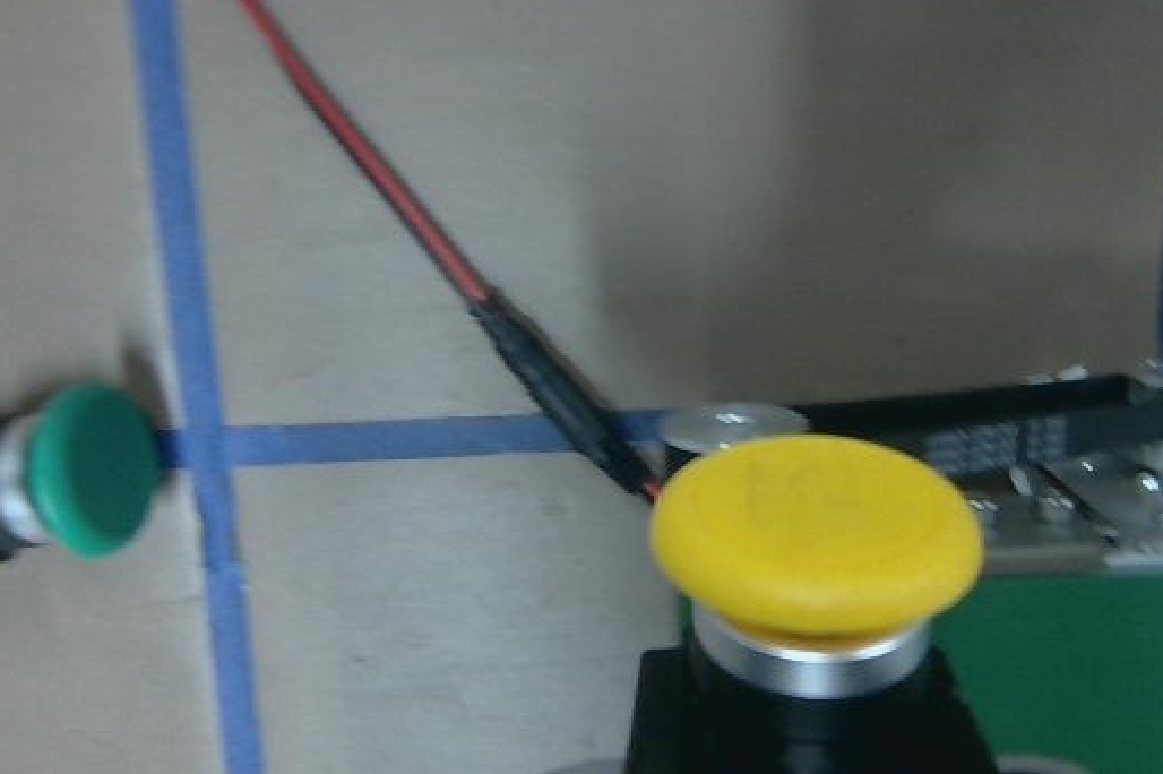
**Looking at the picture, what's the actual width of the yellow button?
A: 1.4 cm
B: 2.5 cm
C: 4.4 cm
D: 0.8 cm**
C

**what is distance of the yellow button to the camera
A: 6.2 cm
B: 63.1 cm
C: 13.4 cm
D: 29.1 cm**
C

